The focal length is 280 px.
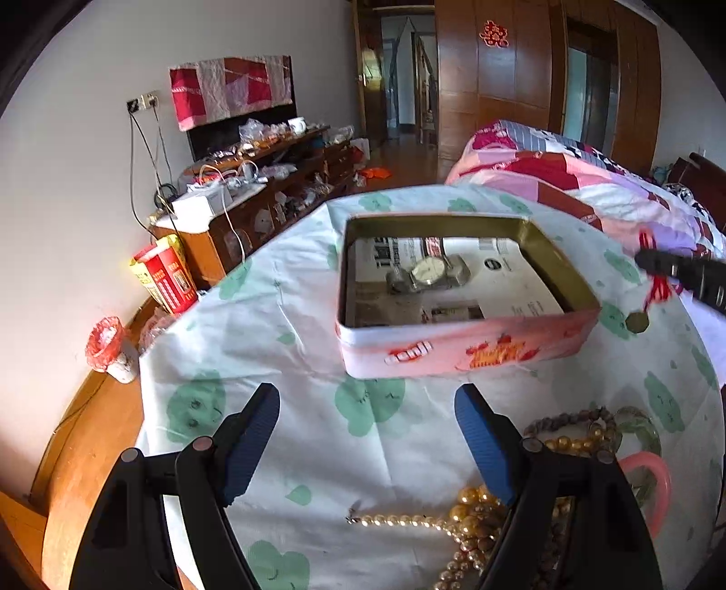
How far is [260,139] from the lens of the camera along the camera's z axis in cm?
112.3

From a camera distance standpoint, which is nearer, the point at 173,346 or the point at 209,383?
the point at 209,383

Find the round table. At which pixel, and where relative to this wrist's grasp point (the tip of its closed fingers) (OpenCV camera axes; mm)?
[290, 345], offset (-56, -11, 72)

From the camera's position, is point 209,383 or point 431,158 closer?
point 209,383

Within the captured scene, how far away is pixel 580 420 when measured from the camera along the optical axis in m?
0.141

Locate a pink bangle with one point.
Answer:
[653, 481]

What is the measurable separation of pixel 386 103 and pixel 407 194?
3910mm

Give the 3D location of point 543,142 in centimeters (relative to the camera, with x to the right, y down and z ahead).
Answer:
(84.1, -80.6, 93.3)

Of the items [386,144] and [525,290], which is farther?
[386,144]

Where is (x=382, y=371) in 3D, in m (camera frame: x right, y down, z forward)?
(0.011, 0.039, 0.181)

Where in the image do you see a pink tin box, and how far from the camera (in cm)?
[458, 349], 16.7 cm

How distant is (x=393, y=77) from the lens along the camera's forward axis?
308.1cm

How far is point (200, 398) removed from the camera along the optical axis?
6.17 inches

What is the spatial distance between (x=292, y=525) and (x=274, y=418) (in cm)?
6.9

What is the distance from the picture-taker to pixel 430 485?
0.431 ft

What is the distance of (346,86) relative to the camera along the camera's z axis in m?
2.136

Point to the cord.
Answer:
(658, 286)

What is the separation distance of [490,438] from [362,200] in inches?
13.98

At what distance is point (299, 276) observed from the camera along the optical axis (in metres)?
0.259

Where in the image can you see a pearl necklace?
[435,522]

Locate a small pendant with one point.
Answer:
(637, 322)

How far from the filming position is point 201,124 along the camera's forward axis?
3.004 feet

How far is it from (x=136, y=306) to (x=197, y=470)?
1.478 meters
